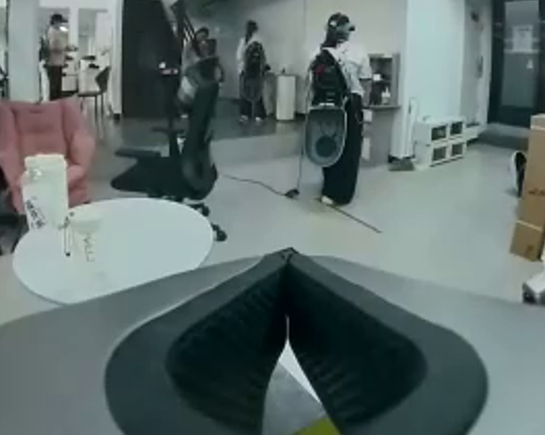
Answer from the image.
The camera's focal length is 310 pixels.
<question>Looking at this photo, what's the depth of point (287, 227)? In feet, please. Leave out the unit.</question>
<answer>7.9</answer>
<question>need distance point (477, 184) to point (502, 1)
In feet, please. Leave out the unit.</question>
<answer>11.3</answer>
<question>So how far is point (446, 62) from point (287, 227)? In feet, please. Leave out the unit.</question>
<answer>10.4</answer>
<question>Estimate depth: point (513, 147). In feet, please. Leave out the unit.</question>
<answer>13.3</answer>
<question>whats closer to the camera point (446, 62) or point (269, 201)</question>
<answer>point (269, 201)</answer>
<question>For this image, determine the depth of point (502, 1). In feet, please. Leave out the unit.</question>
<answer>11.4</answer>
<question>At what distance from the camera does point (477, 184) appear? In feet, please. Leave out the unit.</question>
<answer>9.8</answer>
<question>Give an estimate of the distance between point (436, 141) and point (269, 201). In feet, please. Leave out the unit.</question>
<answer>7.2</answer>
